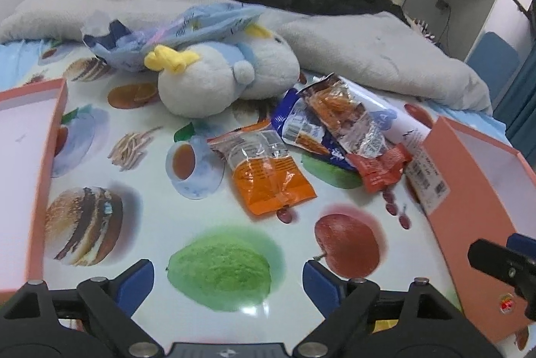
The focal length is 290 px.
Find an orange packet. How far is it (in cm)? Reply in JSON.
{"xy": [270, 175], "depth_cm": 31.2}
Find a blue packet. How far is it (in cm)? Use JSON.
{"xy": [300, 129], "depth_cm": 36.8}
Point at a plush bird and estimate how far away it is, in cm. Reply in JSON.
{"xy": [218, 76], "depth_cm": 31.0}
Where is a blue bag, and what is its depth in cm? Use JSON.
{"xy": [168, 30], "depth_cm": 31.6}
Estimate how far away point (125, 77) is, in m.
0.412
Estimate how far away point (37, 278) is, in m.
0.191
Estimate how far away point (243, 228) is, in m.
0.284
